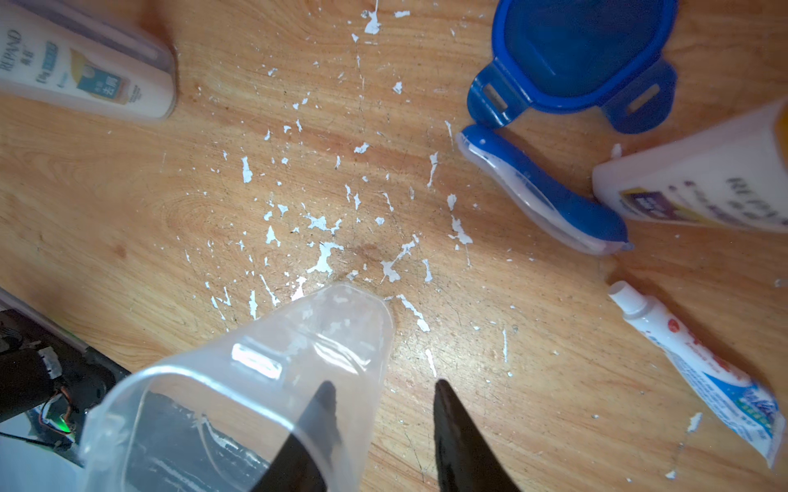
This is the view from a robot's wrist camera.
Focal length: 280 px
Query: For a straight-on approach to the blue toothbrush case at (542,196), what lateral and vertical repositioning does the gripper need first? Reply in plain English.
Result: To point right at the blue toothbrush case, I need to shift 8.6 cm right and 3.9 cm up.
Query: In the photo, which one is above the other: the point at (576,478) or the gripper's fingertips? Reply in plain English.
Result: In the photo, the gripper's fingertips are above the point at (576,478).
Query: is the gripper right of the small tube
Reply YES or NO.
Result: NO.
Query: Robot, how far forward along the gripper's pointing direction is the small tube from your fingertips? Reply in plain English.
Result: To be level with the small tube, the gripper must still advance 3.6 cm.
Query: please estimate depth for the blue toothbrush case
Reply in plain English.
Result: The camera's distance to the blue toothbrush case comes out to 15.4 cm.
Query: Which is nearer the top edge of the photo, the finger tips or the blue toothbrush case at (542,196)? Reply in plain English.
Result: The blue toothbrush case at (542,196) is nearer the top of the photo than the finger tips.
